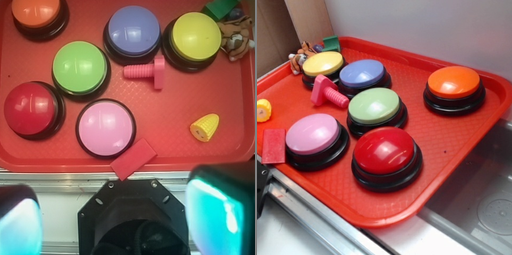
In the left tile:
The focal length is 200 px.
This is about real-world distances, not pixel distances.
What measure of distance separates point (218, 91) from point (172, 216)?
0.658ft

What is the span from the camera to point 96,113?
0.260 metres

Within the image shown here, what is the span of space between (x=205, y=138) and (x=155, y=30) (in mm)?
165

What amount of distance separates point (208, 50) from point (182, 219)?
24.0cm

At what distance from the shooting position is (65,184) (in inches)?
11.00

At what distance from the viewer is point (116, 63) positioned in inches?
11.53

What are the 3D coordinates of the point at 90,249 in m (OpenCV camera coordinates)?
(-0.051, 0.171, 0.264)

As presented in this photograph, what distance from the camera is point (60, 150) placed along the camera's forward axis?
28.4 centimetres

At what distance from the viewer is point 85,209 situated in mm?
270

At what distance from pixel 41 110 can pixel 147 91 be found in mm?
155

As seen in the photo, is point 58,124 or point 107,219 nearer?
point 107,219

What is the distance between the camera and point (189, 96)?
30.3 centimetres

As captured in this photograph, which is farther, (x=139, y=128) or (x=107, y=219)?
(x=139, y=128)

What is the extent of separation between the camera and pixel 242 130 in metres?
0.310

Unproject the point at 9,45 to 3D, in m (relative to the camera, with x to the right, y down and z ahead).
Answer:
(-0.183, -0.128, 0.282)

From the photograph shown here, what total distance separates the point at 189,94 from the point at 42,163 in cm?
24.4

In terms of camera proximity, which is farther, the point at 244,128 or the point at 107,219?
the point at 244,128

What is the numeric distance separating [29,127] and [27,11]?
0.163 metres

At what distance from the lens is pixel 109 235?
0.650 feet

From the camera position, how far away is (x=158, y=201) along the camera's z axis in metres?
0.274

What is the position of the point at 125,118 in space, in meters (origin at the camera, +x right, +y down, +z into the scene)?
(-0.003, -0.012, 0.264)
